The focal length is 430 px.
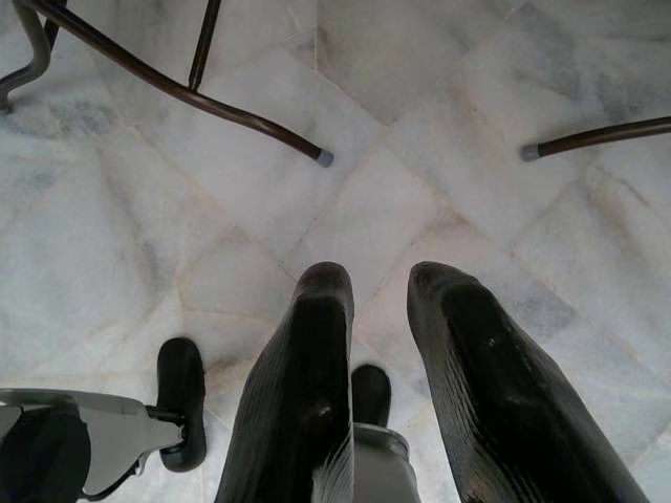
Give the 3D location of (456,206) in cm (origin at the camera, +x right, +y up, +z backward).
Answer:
(19.9, 7.2, -69.2)

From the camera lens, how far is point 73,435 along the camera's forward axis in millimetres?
355

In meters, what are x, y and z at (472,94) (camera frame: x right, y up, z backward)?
(0.237, 0.271, -0.727)

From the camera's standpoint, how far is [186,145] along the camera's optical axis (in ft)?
2.476

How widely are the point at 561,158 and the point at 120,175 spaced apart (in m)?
0.763

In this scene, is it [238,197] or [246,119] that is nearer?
[246,119]

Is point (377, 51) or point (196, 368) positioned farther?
point (377, 51)

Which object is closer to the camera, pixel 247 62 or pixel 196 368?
pixel 196 368

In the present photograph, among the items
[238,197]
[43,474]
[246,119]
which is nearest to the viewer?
[43,474]

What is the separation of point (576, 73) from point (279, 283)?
2.052ft

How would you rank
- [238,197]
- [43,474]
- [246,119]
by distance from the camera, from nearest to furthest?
[43,474]
[246,119]
[238,197]

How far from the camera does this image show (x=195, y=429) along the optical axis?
2.023 feet

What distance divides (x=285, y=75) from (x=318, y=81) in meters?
0.061

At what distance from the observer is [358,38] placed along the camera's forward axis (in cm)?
76.8

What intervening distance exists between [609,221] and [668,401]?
0.902 ft

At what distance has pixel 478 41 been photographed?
74.8 centimetres

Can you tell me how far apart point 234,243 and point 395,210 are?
27.5 centimetres

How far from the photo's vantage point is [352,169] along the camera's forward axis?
28.30 inches

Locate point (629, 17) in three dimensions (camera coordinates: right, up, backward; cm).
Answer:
(53.1, 42.3, -75.8)

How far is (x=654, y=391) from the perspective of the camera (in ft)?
2.024

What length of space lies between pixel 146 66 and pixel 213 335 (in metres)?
0.411

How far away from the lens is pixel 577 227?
66.9cm

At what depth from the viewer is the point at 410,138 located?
2.364ft
